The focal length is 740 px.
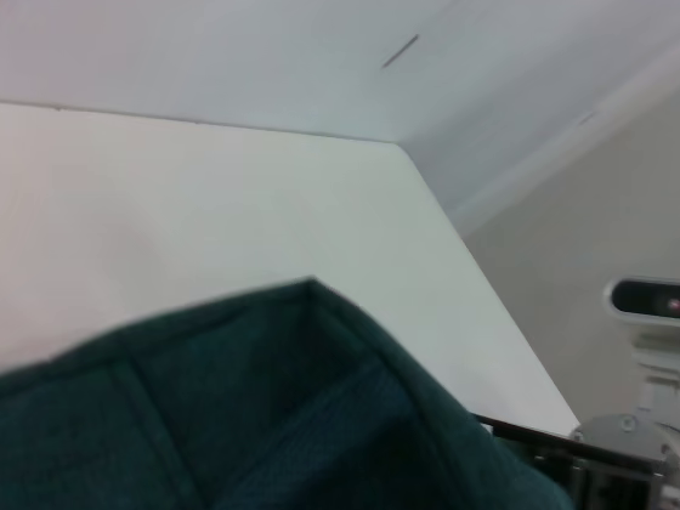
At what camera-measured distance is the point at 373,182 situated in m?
0.795

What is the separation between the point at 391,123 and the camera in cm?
82.9

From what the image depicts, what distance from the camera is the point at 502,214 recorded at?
1.627 metres

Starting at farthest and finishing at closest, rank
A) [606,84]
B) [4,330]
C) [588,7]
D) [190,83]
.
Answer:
1. [606,84]
2. [588,7]
3. [190,83]
4. [4,330]

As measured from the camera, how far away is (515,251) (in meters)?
1.635

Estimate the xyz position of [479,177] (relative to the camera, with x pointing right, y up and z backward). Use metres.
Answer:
(0.239, 0.133, -1.268)

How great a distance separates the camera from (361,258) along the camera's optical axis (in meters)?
0.688

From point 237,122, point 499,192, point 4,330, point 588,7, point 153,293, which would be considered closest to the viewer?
point 4,330

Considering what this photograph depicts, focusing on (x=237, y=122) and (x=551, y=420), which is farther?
(x=551, y=420)

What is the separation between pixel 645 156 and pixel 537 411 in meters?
0.876

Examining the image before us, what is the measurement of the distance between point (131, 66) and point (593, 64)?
2.387 ft

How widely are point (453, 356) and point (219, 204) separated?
291mm

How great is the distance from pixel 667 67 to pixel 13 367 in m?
1.185

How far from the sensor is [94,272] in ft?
1.438

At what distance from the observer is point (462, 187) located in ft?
4.167

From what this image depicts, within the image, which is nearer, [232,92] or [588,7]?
[232,92]

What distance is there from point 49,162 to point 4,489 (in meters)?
0.218

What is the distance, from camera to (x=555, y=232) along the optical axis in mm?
1591

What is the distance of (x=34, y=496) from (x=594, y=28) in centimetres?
80.4

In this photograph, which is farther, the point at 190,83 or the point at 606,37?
the point at 606,37

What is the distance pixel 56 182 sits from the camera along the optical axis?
0.455 m

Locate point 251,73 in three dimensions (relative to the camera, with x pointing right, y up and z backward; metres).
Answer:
(-0.068, 0.141, -0.575)

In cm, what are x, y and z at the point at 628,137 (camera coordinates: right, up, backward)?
(58.4, 23.8, -149.8)
